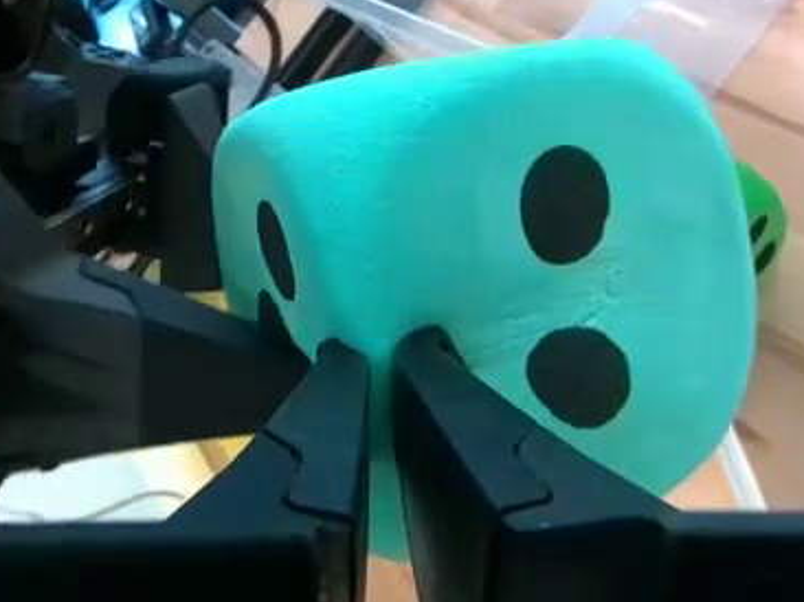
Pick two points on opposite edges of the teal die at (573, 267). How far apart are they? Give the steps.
Actual size ≈ 7.8 cm
Edge pixels: (294, 337), (746, 225)
Size in pixels = sqrt((746 - 294)^2 + (337 - 225)^2) = 466 px
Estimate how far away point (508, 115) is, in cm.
10.7
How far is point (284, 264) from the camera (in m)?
0.11
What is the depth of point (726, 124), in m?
0.38
